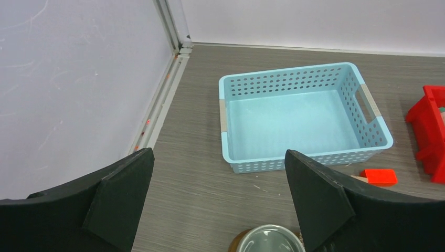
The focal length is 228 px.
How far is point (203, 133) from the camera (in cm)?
53.4
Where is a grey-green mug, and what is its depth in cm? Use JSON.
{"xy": [269, 239], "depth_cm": 33.7}
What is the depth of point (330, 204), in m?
0.089
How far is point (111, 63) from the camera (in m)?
0.480
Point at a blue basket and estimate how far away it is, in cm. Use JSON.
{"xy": [299, 116], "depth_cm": 52.3}
